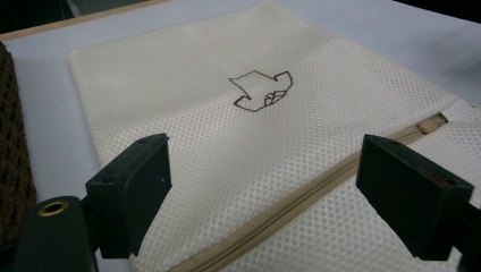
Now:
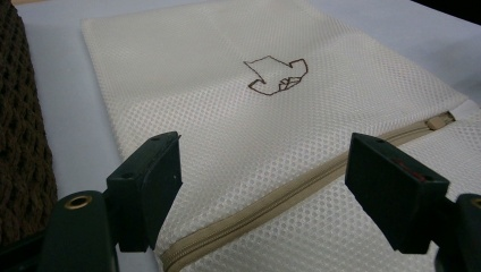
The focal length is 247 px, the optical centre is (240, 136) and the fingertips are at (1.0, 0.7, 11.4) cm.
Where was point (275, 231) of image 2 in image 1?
[278, 247]
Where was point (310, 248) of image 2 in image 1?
[316, 262]
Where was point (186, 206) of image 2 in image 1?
[170, 237]
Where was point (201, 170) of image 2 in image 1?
[187, 196]
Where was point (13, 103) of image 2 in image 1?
out of view
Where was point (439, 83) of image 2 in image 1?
[428, 84]
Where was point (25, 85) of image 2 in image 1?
[9, 122]
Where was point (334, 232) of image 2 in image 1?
[338, 243]
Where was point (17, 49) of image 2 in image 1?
[2, 86]
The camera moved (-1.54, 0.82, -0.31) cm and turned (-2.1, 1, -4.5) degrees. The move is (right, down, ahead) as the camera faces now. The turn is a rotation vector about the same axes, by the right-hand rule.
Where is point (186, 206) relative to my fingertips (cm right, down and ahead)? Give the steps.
Match in image 1: (170, 237)
Lens distortion: small
Corrected for the turn = (170, 237) rotated by (2.1, -1, 4.5) degrees = (159, 221)
Shift in x = 159 - 186 = -27 px
Pixels from centre = 159 - 240 = -81 px
Depth = (focal length * move right - pixels from centre * move ahead) / shift = (247 * (-1.54) - (-81) * (-0.31)) / (-27) = (-380.38 - 25.11) / (-27) = -405.49 / (-27) = 15.0 cm
Right of the camera = (x - centre x) * depth / focal length = (186 - 240) * 15.0 / 247 = -3.3 cm
Down from the camera = (y - centre y) * depth / focal length = (206 - 136) * 15.0 / 247 = 4.3 cm
From the fingertips = (right, down, depth) - fingertips = (-3.3, 4.3, 15.0) - (1.0, 0.7, 11.4) = (-4.3, 3.6, 3.6) cm
Is that point where the fingertips would close? no
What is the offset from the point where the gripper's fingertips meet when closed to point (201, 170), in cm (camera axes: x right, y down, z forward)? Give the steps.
Match in image 1: (187, 196)
Lens distortion: small
Corrected for the turn = (187, 196) rotated by (2.1, -1, 4.5) degrees = (179, 182)
Shift in x = 179 - 201 = -22 px
Pixels from centre = 179 - 240 = -61 px
Depth = (focal length * move right - pixels from centre * move ahead) / shift = (247 * (-1.54) - (-61) * (-0.31)) / (-22) = (-380.38 - 18.91) / (-22) = -399.29 / (-22) = 18.1 cm
Right of the camera = (x - centre x) * depth / focal length = (201 - 240) * 18.1 / 247 = -2.9 cm
Down from the camera = (y - centre y) * depth / focal length = (170 - 136) * 18.1 / 247 = 2.5 cm
From the fingertips = (right, down, depth) - fingertips = (-2.9, 2.5, 18.1) - (1.0, 0.7, 11.4) = (-3.9, 1.8, 6.7) cm
Is that point where the fingertips would close? no
